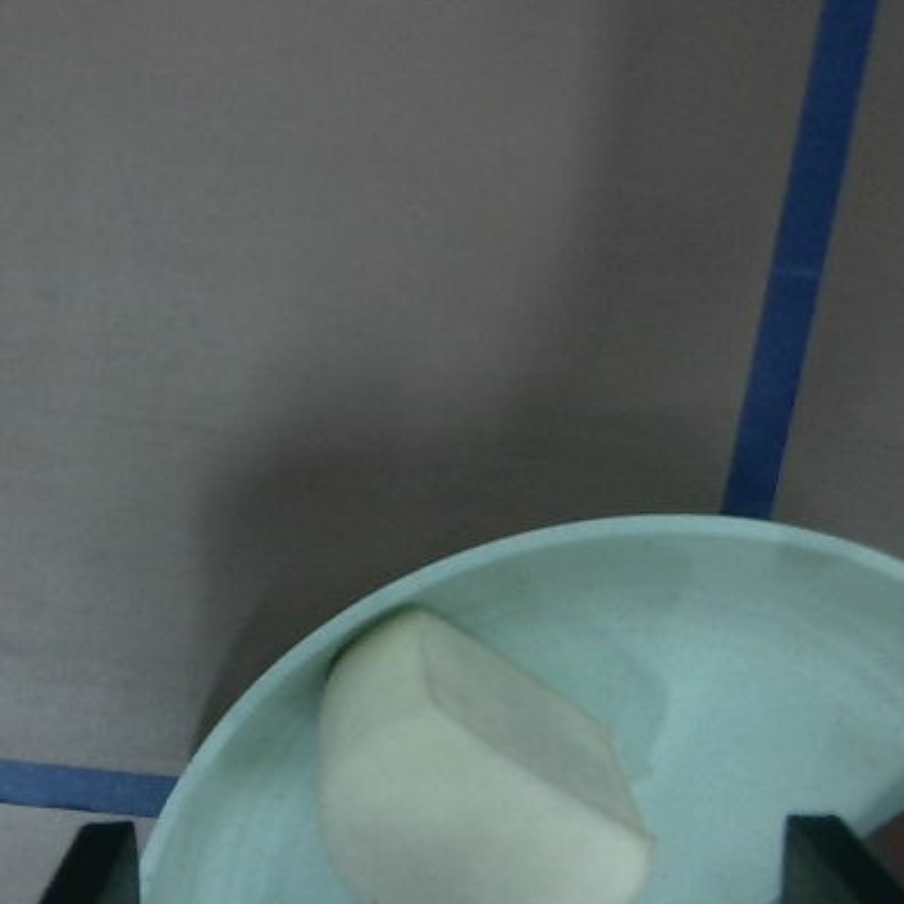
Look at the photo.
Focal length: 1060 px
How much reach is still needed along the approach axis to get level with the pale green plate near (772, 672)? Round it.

2 inches.

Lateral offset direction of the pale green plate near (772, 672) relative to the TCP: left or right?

Right.

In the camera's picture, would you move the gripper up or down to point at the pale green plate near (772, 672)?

Up.

